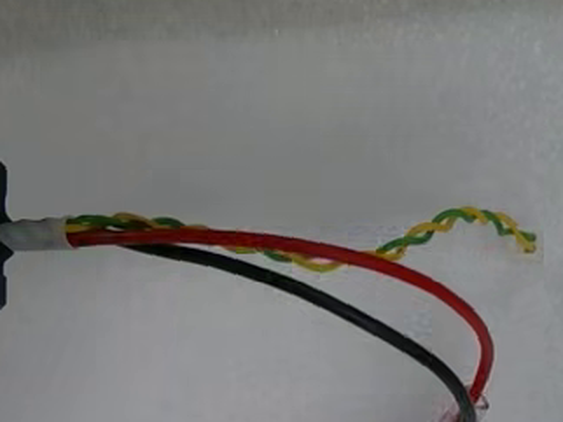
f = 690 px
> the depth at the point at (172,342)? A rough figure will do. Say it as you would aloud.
One hundred forty-three millimetres
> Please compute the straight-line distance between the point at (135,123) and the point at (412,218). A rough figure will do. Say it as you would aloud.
Sixty-five millimetres
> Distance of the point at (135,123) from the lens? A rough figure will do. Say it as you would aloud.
One hundred fifty-three millimetres
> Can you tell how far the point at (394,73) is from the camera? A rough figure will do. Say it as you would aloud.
One hundred thirty-three millimetres
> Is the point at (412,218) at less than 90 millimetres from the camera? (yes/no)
No
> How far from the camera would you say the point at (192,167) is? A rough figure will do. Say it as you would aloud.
One hundred forty-six millimetres
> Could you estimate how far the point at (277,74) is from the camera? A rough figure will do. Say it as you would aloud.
One hundred forty-two millimetres
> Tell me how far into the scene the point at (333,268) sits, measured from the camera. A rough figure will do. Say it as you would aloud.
One hundred thirty-one millimetres
